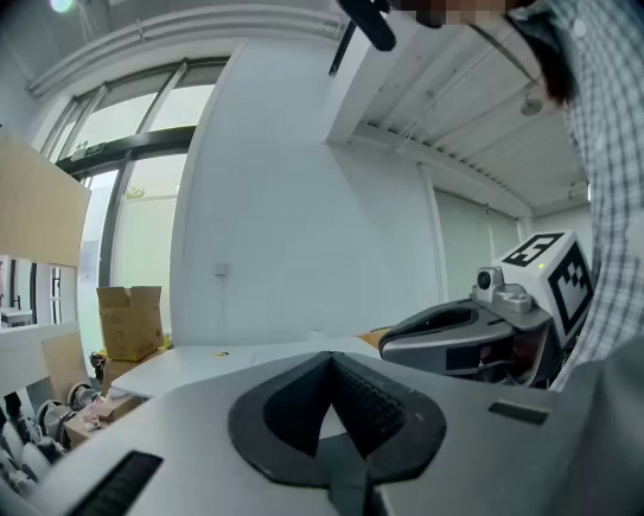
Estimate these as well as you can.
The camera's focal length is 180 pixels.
Camera-to-table located at (x=201, y=361) range? I need it in meters. Answer in JSON.
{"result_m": 0.71}

From point (x=342, y=198), how far is the table located at (x=201, y=361)? I need it in meters. Answer in JSON.
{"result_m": 1.38}

Point (x=395, y=109) is how far from the camera? I need it in meters. Answer in JSON.
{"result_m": 1.21}

Please report the distance between the lens and point (x=289, y=119). I need it in meters. Answer in JSON.
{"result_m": 1.34}

How far is point (x=289, y=119) away from point (x=395, y=109)? I need it in meters. Answer in JSON.
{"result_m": 0.90}

Can you tell how far point (x=167, y=229) is from the camera? I need it in meters. Answer in JSON.
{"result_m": 1.25}

